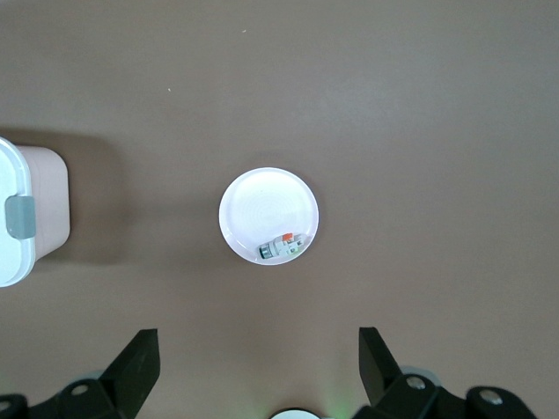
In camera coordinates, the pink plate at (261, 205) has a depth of 64.1 centimeters.
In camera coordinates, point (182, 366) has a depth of 71.7 centimeters.
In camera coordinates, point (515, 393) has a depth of 69.6 centimeters.
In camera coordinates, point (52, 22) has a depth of 60.1 centimeters.
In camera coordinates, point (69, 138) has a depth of 63.7 centimeters.
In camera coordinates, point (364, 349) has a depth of 14.3 centimeters.
